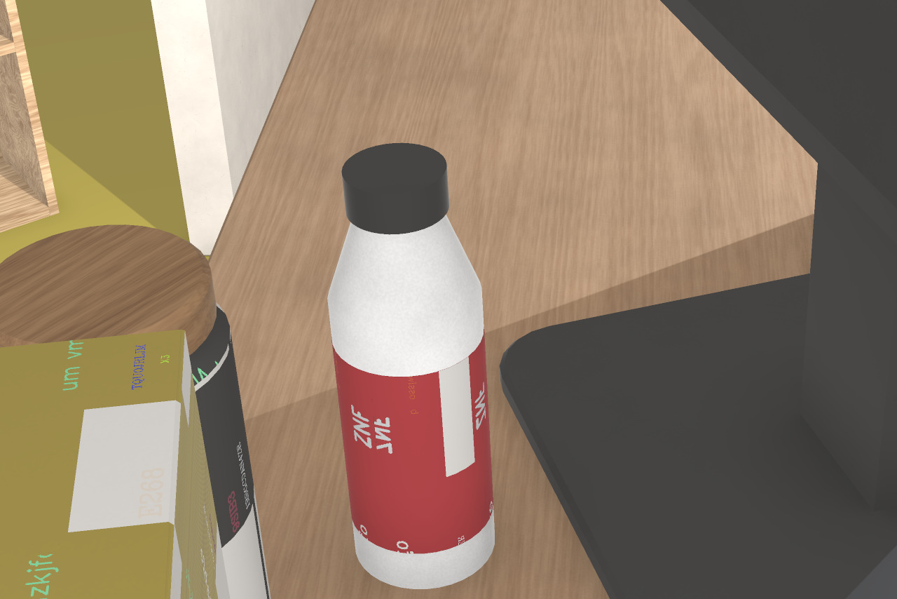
- range to the bottle near column 411, row 374: 50 centimeters.
- the point at column 762, row 334 vs the point at column 469, row 396 farther: The point at column 762, row 334.
- the point at column 759, row 259 distance from lens: 70 centimeters.
- the point at column 587, row 528 camera distance: 55 centimeters.
- the point at column 10, row 347 depth (from camera): 31 centimeters.
- camera depth of the point at column 78, row 248: 45 centimeters.
- the point at column 482, row 531 camera range: 55 centimeters.
